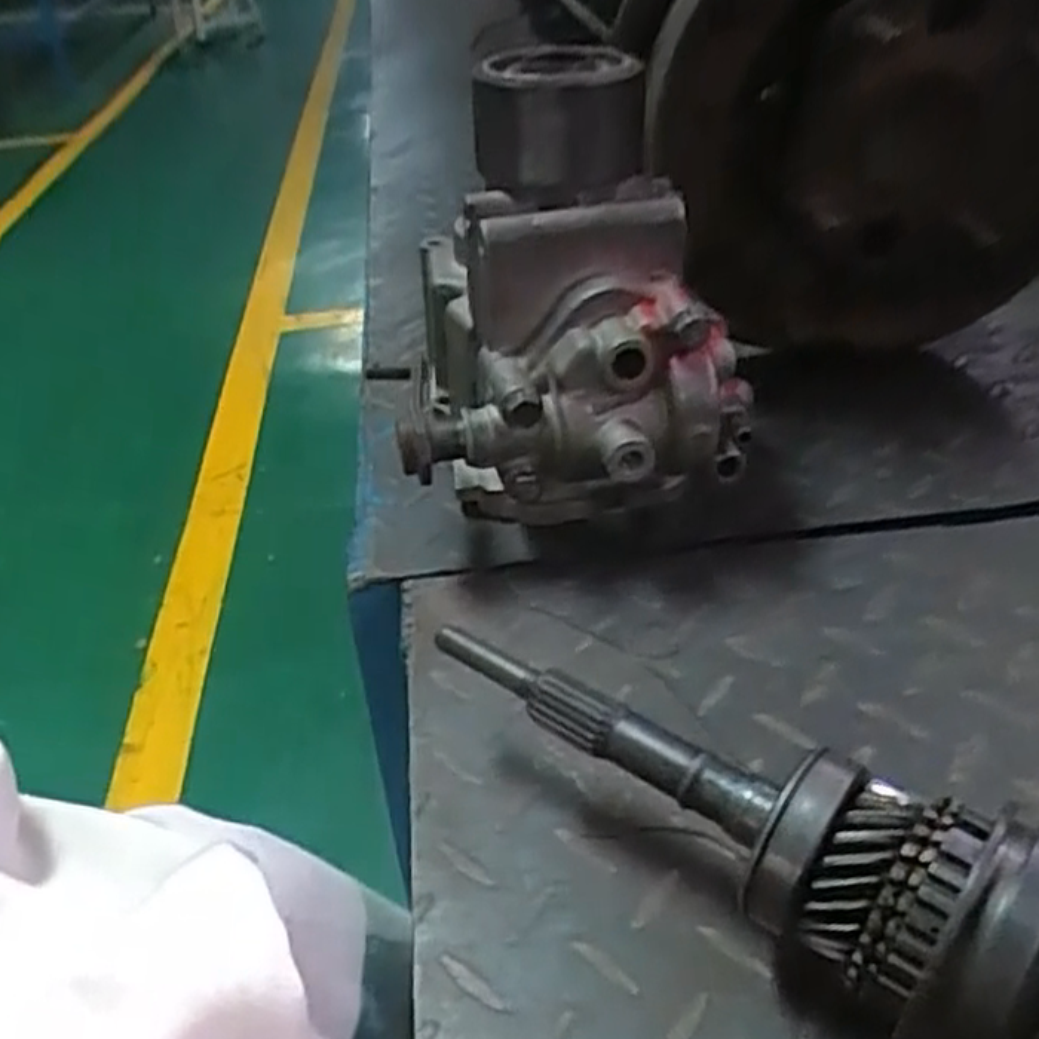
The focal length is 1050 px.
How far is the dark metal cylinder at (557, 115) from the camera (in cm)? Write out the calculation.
Endpoints: (472, 120), (643, 120)
True size ≈ 7.5 cm
Size in the image = 643 - 472 = 171 px
Distance = focal length * true size / size in the image = 1050 * 7.5 / 171 = 46.1 cm
